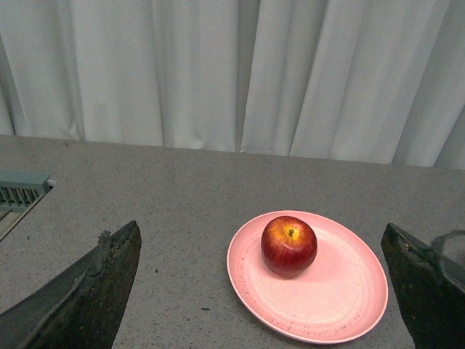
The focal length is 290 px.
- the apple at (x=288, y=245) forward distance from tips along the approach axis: 8 in
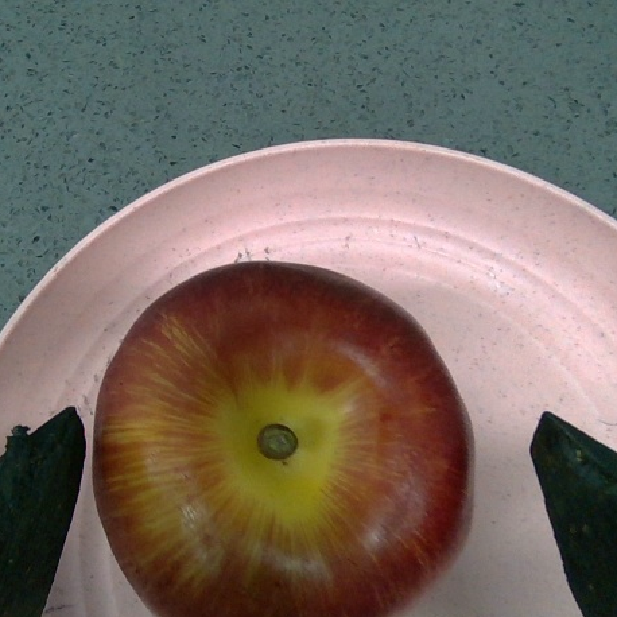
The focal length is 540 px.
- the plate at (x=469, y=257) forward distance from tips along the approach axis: 3 in
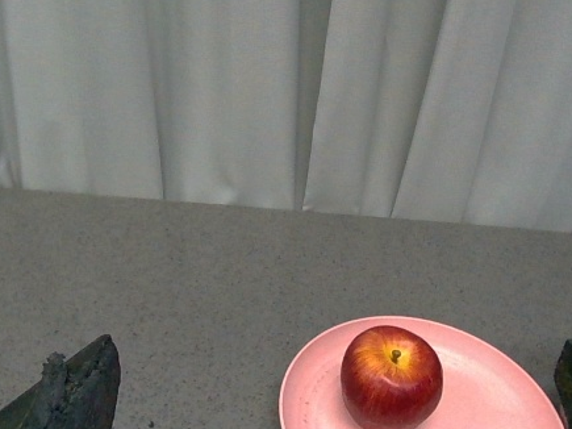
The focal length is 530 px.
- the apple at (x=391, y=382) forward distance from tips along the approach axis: 8 in
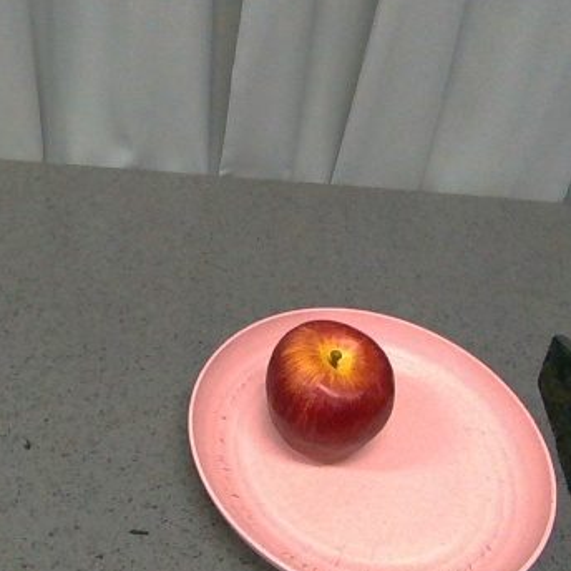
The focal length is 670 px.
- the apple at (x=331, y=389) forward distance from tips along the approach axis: 8 in
